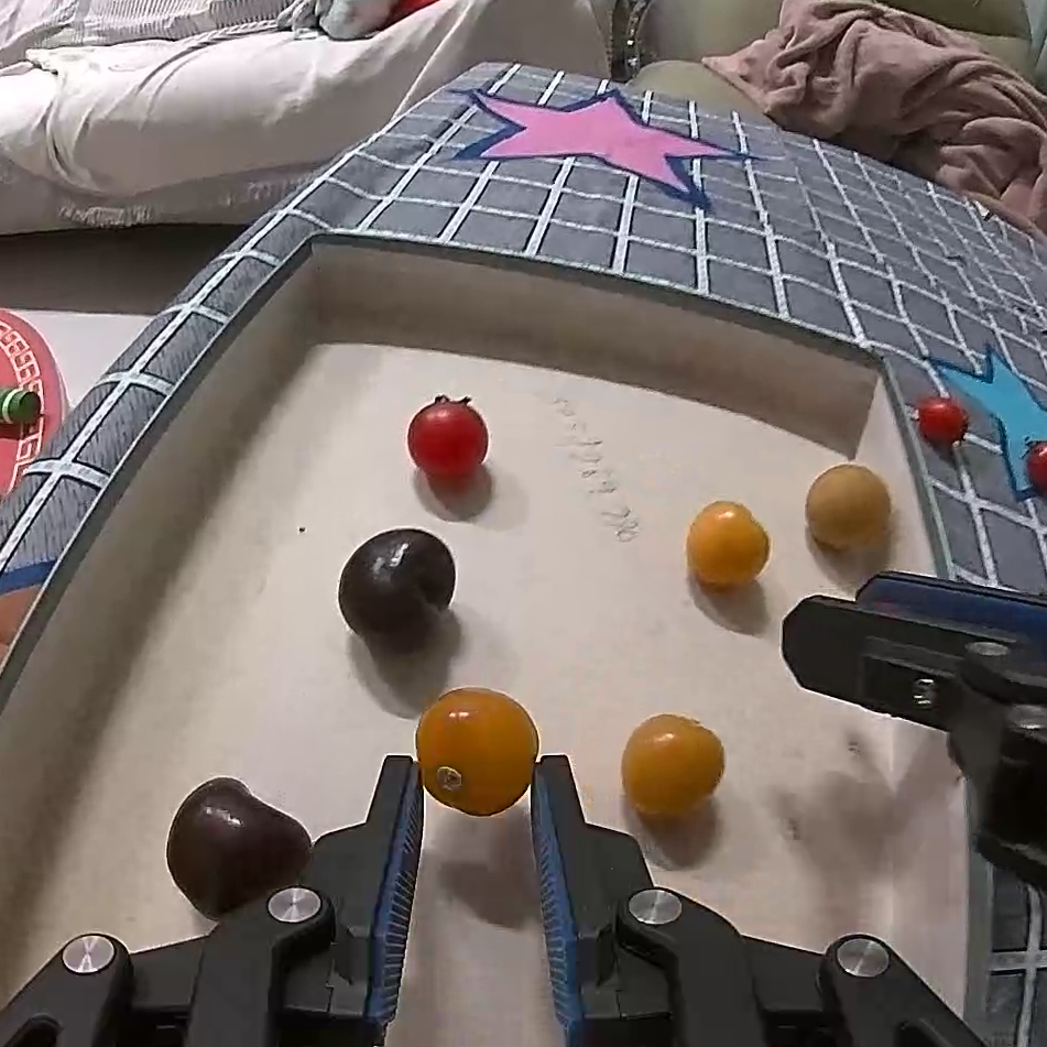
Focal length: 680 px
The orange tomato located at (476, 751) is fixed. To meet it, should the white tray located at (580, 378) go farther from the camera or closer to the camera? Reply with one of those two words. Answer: closer
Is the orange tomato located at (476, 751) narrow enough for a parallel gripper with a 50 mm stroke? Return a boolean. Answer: true
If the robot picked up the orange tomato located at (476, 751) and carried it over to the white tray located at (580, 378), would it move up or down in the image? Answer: up
